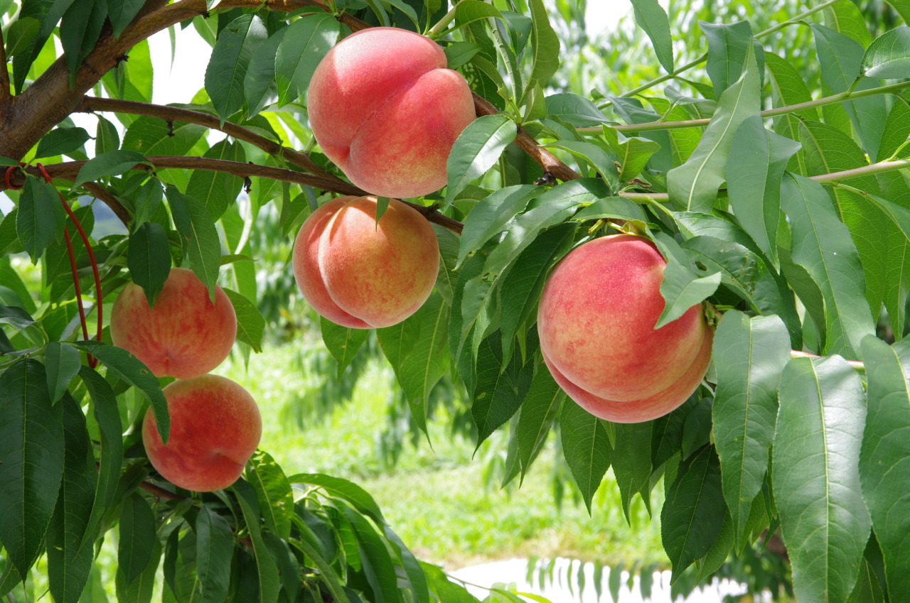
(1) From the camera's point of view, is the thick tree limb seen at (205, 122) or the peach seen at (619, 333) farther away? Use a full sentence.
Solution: Looking at the peach seen at (619, 333) and the thick tree limb seen at (205, 122), the one further back is the thick tree limb.
